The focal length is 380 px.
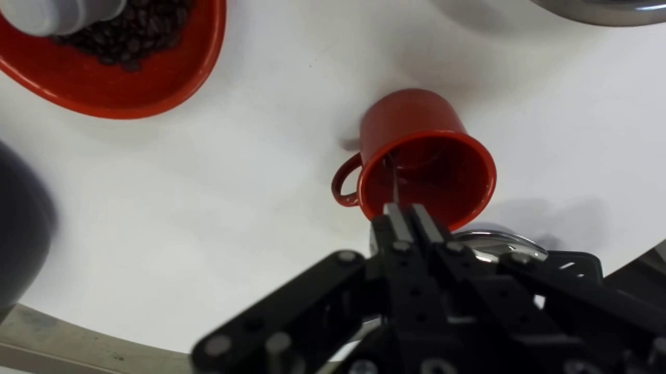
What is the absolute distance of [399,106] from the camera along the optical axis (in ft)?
0.90

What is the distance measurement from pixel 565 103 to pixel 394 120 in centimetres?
15.4

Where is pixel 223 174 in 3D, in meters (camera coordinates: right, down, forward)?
(-0.101, -0.012, 0.354)

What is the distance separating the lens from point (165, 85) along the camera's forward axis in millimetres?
259

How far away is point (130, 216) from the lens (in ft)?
1.27

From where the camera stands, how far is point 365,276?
120 mm

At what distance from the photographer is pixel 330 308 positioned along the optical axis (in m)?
0.11

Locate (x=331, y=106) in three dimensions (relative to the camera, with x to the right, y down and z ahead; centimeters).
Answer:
(-0.1, -6.6, 31.0)

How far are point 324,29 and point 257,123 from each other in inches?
3.76

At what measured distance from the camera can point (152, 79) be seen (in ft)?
0.87

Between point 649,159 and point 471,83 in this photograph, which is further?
point 649,159

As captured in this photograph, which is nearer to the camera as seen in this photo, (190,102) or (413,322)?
(413,322)

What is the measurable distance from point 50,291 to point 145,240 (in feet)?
0.56

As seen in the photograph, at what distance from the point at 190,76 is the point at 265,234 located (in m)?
0.20

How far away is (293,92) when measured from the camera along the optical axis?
30.3 cm

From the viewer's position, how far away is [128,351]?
1.79 m

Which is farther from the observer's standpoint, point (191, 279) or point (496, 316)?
point (191, 279)

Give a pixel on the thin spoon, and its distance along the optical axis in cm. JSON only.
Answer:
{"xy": [394, 188], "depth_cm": 29.5}
